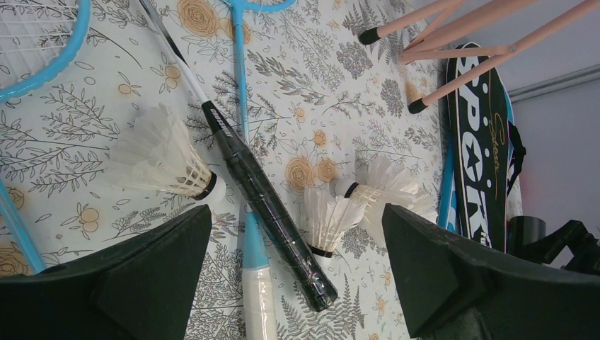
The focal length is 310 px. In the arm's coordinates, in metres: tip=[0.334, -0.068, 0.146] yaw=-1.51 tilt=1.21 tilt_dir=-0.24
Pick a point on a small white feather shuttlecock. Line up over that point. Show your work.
Small white feather shuttlecock: pixel (155, 162)
Going straight down, the gripper lands at: (196, 225)
Gap right in the picture ≈ -0.050 m
Gap up in the picture ≈ 0.033 m
Picture right, in the arm's axes = (cos(yaw), sin(yaw)) = (cos(-1.51), sin(-1.51)) = (0.061, -0.998)
Picture up, in the arm's axes = (-sin(yaw), cos(yaw)) = (0.998, 0.061)
Move = gap right × picture right + gap up × picture up = -0.050 × (0.061, -0.998) + 0.033 × (0.998, 0.061) = (0.030, 0.052) m
Target = tip + move = (0.334, -0.068) + (0.030, 0.052) = (0.364, -0.016) m
Length of the move = √(0.030² + 0.052²) = 0.060 m
Already lined up (within 0.02 m)? 0.060 ≥ 0.02, so no
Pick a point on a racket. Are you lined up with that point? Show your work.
Racket: pixel (44, 25)
Going straight down, the gripper lands at: (196, 225)
Gap right in the picture ≈ -0.119 m
Gap up in the picture ≈ 0.129 m
Picture right, in the arm's axes = (cos(yaw), sin(yaw)) = (cos(-1.51), sin(-1.51)) = (0.061, -0.998)
Picture up, in the arm's axes = (-sin(yaw), cos(yaw)) = (0.998, 0.061)
Move = gap right × picture right + gap up × picture up = -0.119 × (0.061, -0.998) + 0.129 × (0.998, 0.061) = (0.121, 0.127) m
Target = tip + move = (0.334, -0.068) + (0.121, 0.127) = (0.455, 0.059) m
Length of the move = √(0.121² + 0.127²) = 0.175 m
Lined up (within 0.02 m)? 0.175 ≥ 0.02, so no
